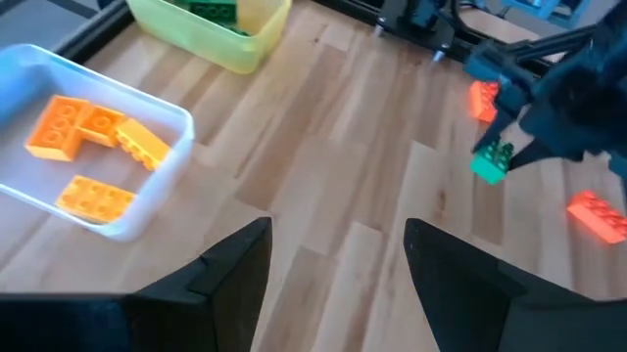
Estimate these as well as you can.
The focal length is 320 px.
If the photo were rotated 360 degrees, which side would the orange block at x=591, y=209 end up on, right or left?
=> Right
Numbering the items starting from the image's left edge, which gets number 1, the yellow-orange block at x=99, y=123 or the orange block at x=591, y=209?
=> The yellow-orange block
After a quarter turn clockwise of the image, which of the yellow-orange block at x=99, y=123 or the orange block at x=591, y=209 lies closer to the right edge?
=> The yellow-orange block
